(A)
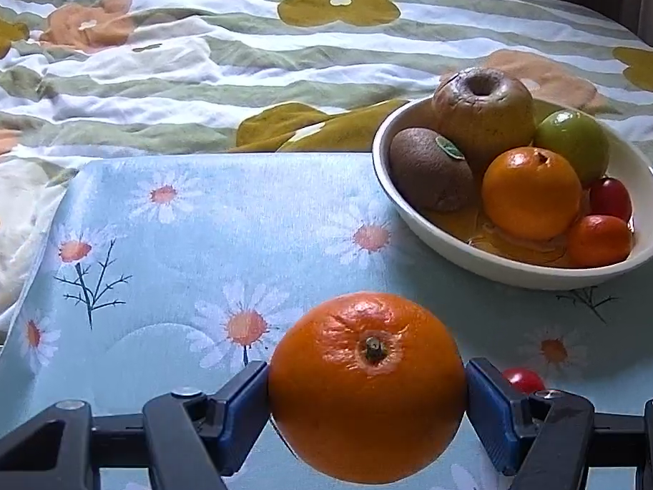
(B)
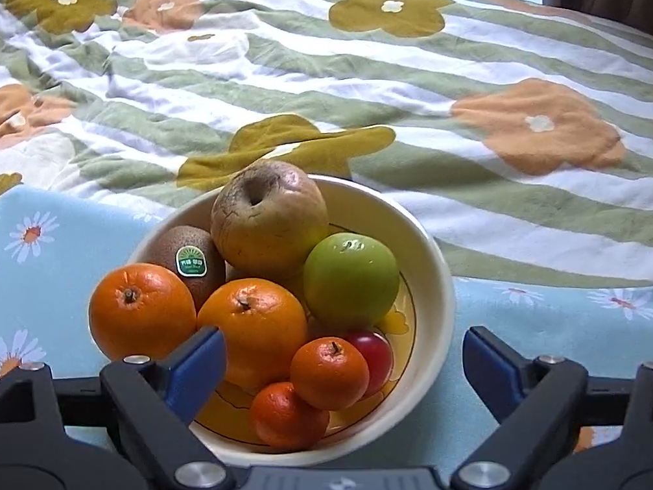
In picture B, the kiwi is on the left.
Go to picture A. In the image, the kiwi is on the right.
